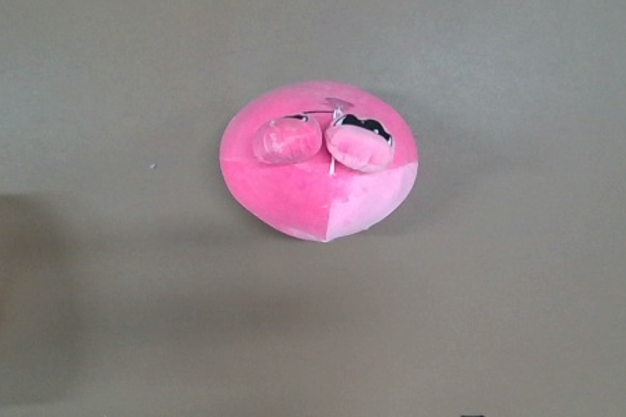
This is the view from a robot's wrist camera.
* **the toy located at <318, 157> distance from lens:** 0.433 m
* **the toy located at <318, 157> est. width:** 0.182 m
